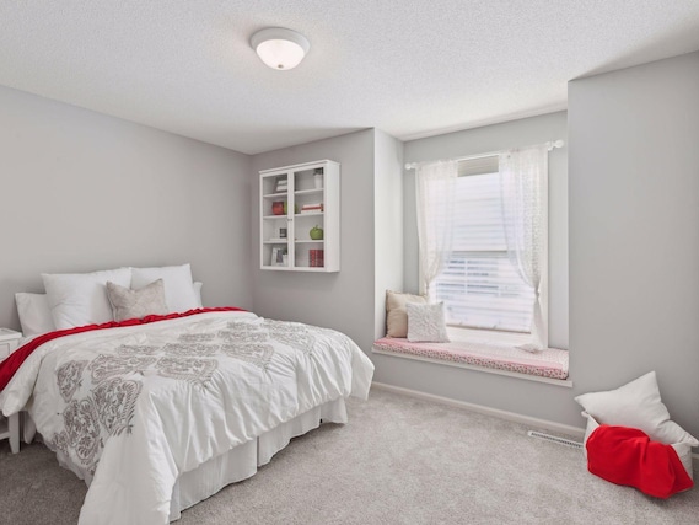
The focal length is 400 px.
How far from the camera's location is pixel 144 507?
1.55 metres

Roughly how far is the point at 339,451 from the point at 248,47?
2.55m

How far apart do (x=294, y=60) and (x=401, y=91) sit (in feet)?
3.27

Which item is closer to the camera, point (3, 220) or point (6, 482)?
point (6, 482)

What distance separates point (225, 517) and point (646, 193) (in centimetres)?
308

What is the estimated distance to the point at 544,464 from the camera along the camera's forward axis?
2.51 meters

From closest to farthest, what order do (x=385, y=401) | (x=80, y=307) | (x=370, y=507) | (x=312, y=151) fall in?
(x=370, y=507)
(x=80, y=307)
(x=385, y=401)
(x=312, y=151)

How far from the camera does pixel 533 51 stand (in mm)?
2476

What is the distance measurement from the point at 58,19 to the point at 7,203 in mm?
1527

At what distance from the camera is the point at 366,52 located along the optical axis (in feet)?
8.03

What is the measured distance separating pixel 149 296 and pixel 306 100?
2.00 meters

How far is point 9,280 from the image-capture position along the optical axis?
2857mm

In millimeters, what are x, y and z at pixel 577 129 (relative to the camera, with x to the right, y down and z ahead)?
(1575, -917, 2867)

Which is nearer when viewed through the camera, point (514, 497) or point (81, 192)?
point (514, 497)

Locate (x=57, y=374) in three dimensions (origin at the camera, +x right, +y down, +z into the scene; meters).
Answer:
(-1.62, 0.62, 2.16)

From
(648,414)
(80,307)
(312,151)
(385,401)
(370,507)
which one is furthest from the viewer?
(312,151)

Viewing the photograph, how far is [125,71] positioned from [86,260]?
63.1 inches

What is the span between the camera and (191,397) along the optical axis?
1.90 metres

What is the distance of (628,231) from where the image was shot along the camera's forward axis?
2.72 meters

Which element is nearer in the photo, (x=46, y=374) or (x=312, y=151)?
(x=46, y=374)

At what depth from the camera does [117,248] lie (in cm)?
354

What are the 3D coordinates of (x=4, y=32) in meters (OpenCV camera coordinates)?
(-1.90, -1.27, 2.14)

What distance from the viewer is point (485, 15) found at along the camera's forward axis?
2.10 metres
